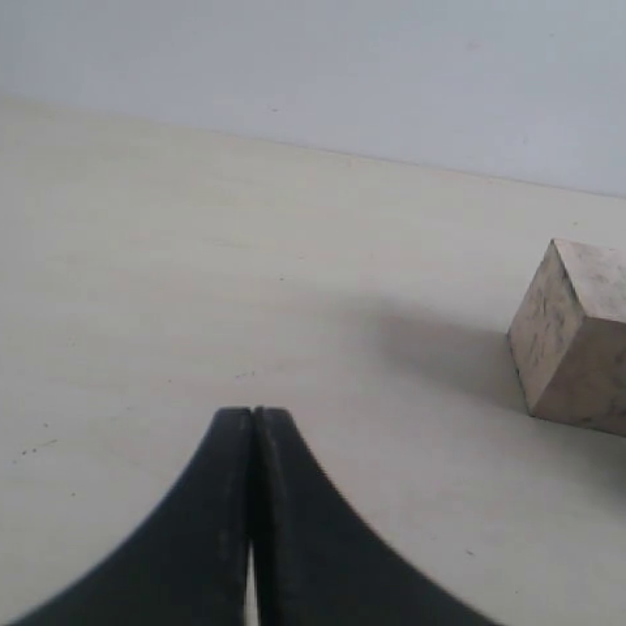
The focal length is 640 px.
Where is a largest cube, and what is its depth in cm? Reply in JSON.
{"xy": [591, 325], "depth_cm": 33.2}
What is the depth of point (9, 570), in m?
0.272
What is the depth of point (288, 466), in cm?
9.3
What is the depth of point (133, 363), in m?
0.378
